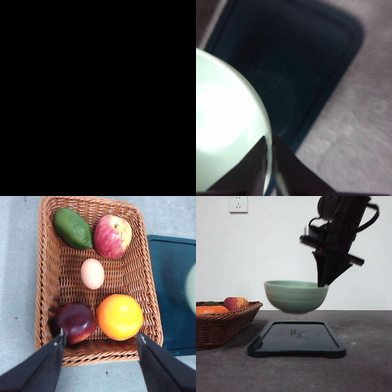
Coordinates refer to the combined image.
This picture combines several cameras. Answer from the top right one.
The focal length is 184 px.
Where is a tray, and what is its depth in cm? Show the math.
Position in the image: (298, 66)
Edges: (219, 19), (333, 90)
Size in pixels = √((333 − 219)² + (90 − 19)²) = 134 px
Physical size ≈ 15.8 cm
Depth = focal length × physical size ÷ size in pixels = 184 × 15.8 ÷ 134 = 21.7 cm
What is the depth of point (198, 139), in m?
0.17
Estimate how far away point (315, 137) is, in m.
0.22
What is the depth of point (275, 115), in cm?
22.0
